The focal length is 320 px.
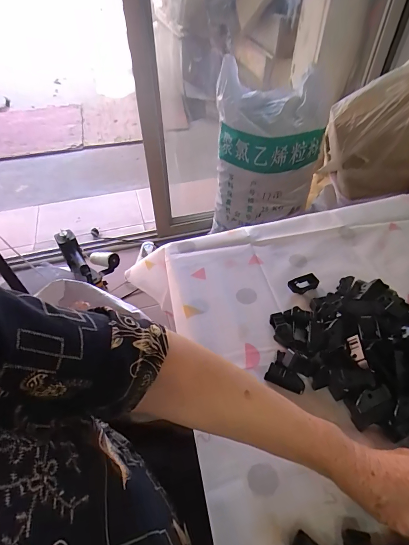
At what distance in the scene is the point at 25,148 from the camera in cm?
195.2

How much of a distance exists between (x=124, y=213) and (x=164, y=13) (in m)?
1.11

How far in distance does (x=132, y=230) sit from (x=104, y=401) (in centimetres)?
129.3

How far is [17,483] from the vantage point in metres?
0.19

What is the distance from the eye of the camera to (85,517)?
0.754ft

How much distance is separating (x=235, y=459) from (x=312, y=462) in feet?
0.31

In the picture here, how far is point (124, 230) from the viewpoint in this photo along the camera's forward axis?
1501mm

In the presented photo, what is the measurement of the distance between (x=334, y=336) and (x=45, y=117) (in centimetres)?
238.7

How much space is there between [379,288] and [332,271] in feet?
0.26

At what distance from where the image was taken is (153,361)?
28.3cm

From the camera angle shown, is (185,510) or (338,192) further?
(338,192)

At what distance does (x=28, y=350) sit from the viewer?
0.692ft

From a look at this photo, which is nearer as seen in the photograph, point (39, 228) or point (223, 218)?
point (223, 218)

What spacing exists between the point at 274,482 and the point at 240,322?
0.20 meters

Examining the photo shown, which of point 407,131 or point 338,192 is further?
point 338,192

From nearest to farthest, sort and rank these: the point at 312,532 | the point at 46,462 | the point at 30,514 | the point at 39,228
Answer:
the point at 30,514
the point at 46,462
the point at 312,532
the point at 39,228

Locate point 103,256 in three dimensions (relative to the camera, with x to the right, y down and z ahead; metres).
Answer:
(-0.375, -0.057, 1.200)

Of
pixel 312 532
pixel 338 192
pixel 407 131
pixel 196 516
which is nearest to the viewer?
pixel 312 532

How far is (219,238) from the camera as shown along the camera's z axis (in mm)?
598

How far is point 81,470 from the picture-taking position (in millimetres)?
239

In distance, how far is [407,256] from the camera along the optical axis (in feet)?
1.86

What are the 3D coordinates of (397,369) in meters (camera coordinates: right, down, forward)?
(0.231, 0.115, 0.386)

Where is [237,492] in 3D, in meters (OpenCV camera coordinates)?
(0.036, 0.235, 0.347)
